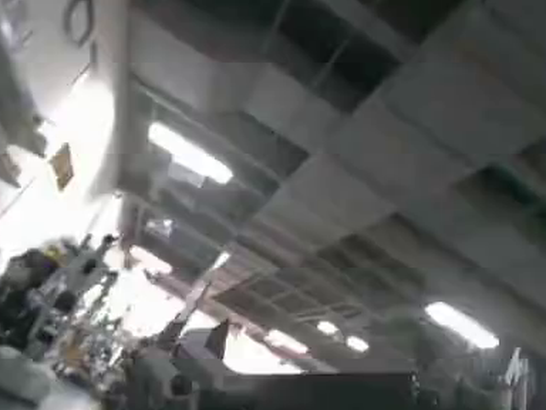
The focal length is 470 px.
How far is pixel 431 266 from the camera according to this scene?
540.3 centimetres

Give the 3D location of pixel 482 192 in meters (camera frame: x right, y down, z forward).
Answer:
(1.969, -0.113, 4.303)

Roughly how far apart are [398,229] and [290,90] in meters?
2.067

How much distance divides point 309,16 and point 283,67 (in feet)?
1.770

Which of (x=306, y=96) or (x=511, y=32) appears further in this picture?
(x=306, y=96)

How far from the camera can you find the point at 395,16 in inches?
136.27

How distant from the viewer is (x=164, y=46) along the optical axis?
16.226 ft

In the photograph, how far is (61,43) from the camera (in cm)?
385.5

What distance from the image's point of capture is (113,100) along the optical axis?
227.35 inches

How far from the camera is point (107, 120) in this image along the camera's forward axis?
6002mm

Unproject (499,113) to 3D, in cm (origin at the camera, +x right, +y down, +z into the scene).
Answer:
(141.6, -57.1, 286.7)

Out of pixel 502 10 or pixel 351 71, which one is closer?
pixel 502 10

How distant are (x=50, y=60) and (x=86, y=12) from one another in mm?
498

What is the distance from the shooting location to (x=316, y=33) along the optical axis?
430.8 cm

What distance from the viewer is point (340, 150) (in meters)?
4.091

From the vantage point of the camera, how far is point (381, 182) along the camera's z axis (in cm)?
411.4

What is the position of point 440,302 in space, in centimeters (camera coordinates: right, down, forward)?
(223.6, 129.9, 612.6)

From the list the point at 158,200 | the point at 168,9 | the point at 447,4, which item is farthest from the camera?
the point at 158,200

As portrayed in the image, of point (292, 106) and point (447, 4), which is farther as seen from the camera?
point (292, 106)

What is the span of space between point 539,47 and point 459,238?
273.8 centimetres

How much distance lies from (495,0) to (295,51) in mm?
2493

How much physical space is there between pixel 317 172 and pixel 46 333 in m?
3.059

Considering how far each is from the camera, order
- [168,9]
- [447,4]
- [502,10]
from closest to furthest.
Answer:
[502,10]
[447,4]
[168,9]
